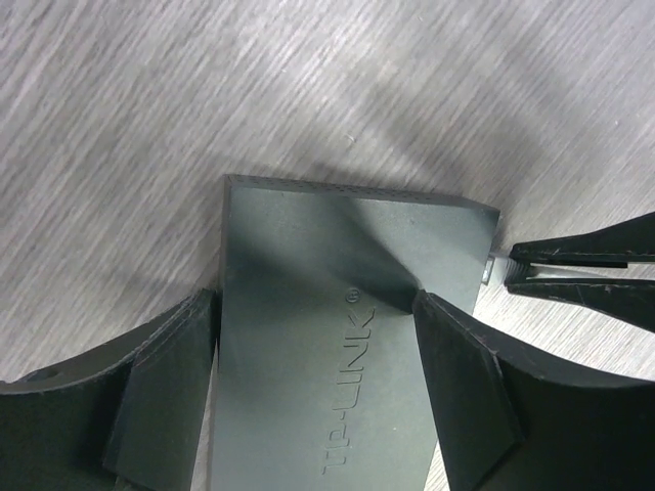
What's the distance from my viewpoint to the spot at pixel (x=532, y=134)? Round it. Reply in plain English. -> The spot at pixel (x=532, y=134) appears at a camera distance of 17 cm.
Which sits closer to the camera, the spot at pixel (x=119, y=243) or the spot at pixel (x=381, y=395), in this frame? Reply in plain English. -> Of the spot at pixel (x=119, y=243) and the spot at pixel (x=381, y=395), the shallower in depth is the spot at pixel (x=119, y=243).
Does the spot at pixel (x=443, y=390) sit beyond the 15 cm mark from the camera? Reply YES or NO. -> NO
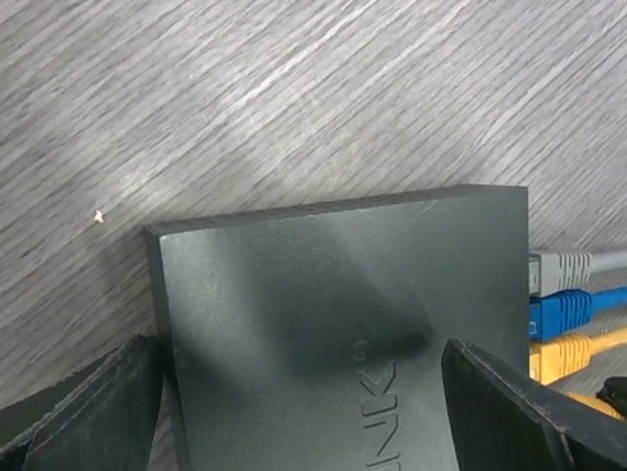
What's the distance from my viewpoint to the spot at pixel (x=76, y=5)? Round it. Reply in plain English. -> The spot at pixel (x=76, y=5) appears at a camera distance of 14 cm.
Does the spot at pixel (x=341, y=365) sit beyond the 20 cm mark from the camera? Reply YES or NO. -> NO
